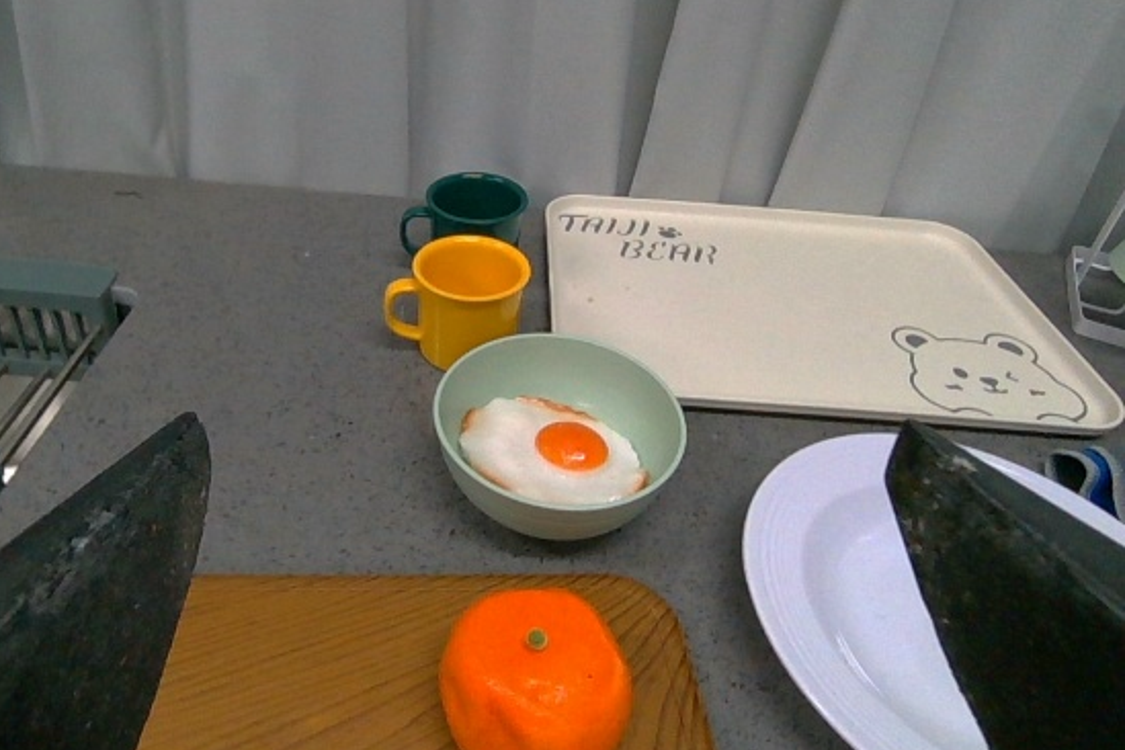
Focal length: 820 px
The true width of the bowl @ (580, 373) is 13.2 centimetres.
Measured in 3D, the distance from the plate @ (830, 580) to the bowl @ (580, 373) is 17.1 centimetres.
